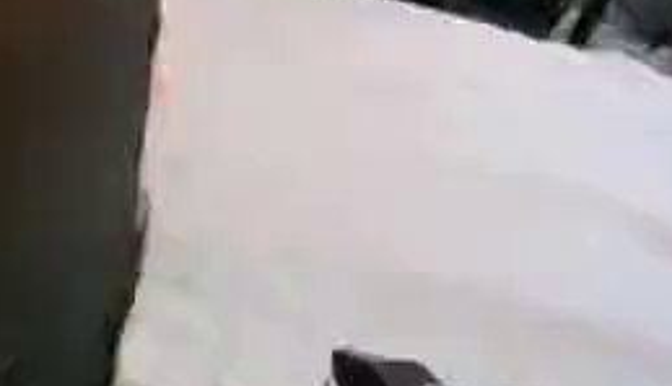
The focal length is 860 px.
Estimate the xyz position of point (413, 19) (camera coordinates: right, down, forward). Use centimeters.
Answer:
(5.4, -12.8, 65.5)

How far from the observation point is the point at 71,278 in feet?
0.952

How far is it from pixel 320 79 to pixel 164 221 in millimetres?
201

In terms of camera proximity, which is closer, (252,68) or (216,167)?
(216,167)

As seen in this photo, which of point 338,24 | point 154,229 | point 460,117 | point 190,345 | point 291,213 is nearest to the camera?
point 190,345

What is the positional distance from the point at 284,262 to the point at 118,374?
0.099 m

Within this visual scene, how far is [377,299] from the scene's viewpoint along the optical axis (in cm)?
34.0

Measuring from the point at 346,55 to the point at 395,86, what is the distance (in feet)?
0.131

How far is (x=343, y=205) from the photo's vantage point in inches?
15.50

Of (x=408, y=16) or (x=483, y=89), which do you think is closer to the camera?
(x=483, y=89)

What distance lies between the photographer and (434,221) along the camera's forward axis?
41.0 cm

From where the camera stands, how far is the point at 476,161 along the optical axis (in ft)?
1.575

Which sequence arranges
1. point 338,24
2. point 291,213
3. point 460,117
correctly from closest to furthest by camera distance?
point 291,213
point 460,117
point 338,24

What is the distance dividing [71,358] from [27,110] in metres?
0.155

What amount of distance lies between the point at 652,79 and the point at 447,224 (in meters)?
0.360

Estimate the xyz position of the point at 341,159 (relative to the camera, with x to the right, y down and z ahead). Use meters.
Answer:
(0.001, -0.017, 0.433)

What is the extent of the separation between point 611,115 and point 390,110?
0.585 ft

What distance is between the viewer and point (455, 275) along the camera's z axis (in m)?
0.376

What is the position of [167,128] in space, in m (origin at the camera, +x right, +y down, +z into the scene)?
(-0.080, -0.031, 0.401)

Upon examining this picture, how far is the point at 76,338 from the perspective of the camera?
26.7cm

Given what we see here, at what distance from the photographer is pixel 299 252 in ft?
1.148

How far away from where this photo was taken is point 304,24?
0.577m

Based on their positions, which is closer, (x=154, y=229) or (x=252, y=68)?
(x=154, y=229)
